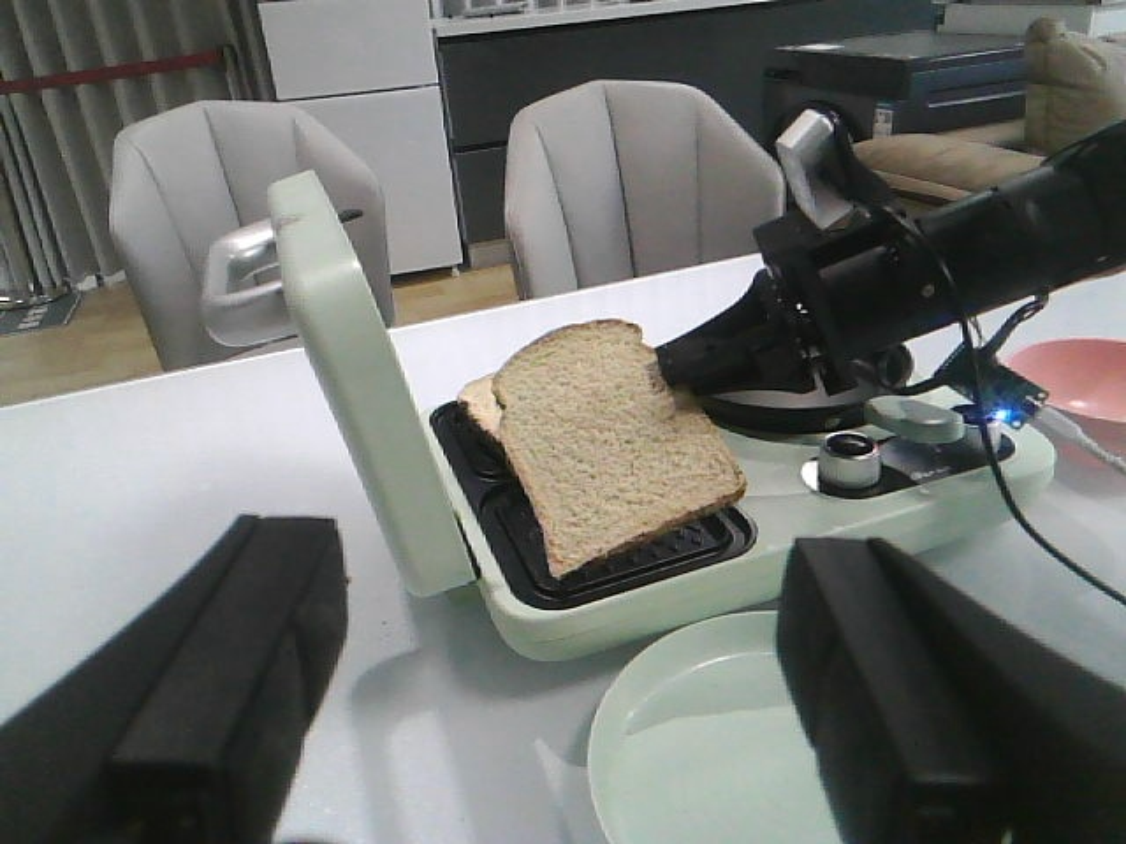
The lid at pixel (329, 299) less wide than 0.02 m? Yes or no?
no
